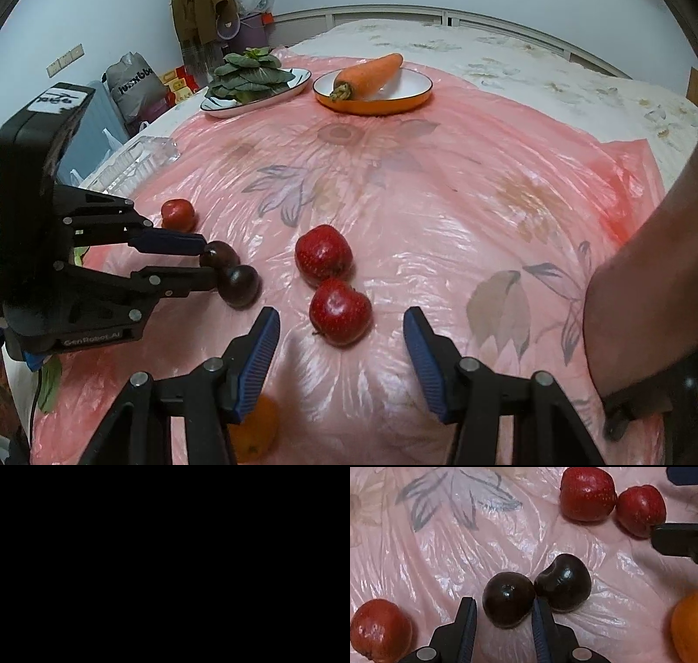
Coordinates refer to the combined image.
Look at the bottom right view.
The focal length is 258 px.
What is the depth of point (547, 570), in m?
0.126
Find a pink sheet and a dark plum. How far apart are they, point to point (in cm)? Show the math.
Pink sheet: pixel (458, 516), depth: about 15.5 cm
Dark plum: pixel (508, 599), depth: about 11.6 cm
Gap across the image: about 5.1 cm
Depth gap = 15.5 - 11.6 = 3.9 cm
Total distance = sqrt(gap across the image^2 + depth gap^2) = sqrt(5.1^2 + 3.9^2) = 6.4 cm
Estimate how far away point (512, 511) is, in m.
0.155
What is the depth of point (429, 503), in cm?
16.1
